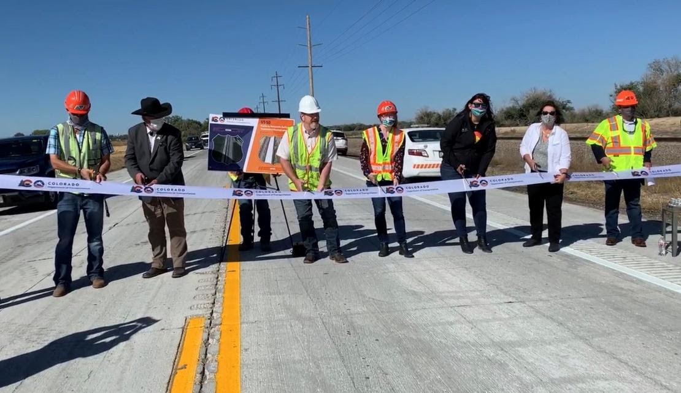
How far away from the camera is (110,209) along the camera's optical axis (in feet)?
41.1

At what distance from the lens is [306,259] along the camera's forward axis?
260 inches

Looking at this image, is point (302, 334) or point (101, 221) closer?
point (302, 334)

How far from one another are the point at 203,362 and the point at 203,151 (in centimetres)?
5398

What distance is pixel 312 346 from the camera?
4094 mm

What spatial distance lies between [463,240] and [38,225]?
8.21m

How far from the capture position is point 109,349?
13.7 ft

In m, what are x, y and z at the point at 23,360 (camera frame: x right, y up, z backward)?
(-2.30, -1.19, -4.02)

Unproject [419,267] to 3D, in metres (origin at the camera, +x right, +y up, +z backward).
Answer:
(0.89, -0.80, -6.25)

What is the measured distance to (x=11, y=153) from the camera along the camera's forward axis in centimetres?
1308

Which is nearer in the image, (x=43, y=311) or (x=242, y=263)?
(x=43, y=311)

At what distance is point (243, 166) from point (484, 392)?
438 cm

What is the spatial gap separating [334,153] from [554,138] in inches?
107

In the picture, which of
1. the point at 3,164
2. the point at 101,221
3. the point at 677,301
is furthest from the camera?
the point at 3,164

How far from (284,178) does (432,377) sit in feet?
55.0

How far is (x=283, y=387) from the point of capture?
3496mm

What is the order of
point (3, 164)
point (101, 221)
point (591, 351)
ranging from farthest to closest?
point (3, 164) > point (101, 221) > point (591, 351)

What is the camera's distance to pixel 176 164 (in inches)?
239

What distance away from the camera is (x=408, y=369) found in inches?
145

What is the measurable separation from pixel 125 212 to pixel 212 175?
10.4 m

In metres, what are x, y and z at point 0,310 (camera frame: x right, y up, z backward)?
(-3.19, -1.07, -5.20)

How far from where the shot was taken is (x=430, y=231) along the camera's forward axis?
843 cm

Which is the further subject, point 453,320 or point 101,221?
point 101,221
